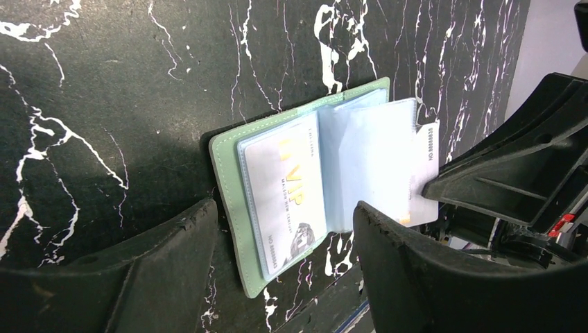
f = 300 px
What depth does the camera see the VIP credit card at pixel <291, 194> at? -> ~0.182 m
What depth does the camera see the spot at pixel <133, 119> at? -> ~0.118 m
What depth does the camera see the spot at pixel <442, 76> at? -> ~0.317 m
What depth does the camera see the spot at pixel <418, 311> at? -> ~0.074 m
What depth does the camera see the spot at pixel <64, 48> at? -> ~0.098 m
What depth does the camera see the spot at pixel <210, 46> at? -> ~0.133 m
